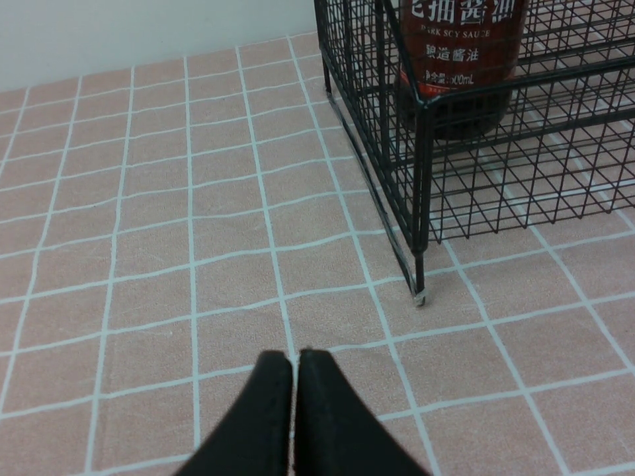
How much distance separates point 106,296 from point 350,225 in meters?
0.162

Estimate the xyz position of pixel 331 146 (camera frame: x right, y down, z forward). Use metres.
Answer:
(0.011, -0.071, 0.467)

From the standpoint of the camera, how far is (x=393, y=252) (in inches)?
14.67

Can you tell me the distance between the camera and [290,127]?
0.492 meters

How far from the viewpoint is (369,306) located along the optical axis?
337mm

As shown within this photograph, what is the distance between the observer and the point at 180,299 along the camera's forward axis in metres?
0.358

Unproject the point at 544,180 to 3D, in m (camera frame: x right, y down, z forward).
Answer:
(0.148, -0.037, 0.403)

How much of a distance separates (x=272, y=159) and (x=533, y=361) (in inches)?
9.71

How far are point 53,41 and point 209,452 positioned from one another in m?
0.608

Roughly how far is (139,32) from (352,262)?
0.380 meters

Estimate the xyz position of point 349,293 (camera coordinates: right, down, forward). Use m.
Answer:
(0.018, 0.032, 0.346)

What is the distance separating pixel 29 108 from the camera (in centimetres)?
55.6

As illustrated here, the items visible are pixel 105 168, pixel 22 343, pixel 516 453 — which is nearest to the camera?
pixel 516 453

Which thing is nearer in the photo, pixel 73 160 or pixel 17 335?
pixel 17 335

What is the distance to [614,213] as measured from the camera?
0.374 m

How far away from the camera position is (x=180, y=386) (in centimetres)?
31.1

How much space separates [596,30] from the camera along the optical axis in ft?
1.703

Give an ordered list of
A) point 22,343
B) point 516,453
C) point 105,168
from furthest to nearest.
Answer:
point 105,168 → point 22,343 → point 516,453

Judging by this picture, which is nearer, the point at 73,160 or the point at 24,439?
the point at 24,439

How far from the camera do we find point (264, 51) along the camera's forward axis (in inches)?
23.71

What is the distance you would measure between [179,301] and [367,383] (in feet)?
0.415

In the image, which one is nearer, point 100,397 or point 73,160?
point 100,397

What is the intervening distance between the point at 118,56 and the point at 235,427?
601mm
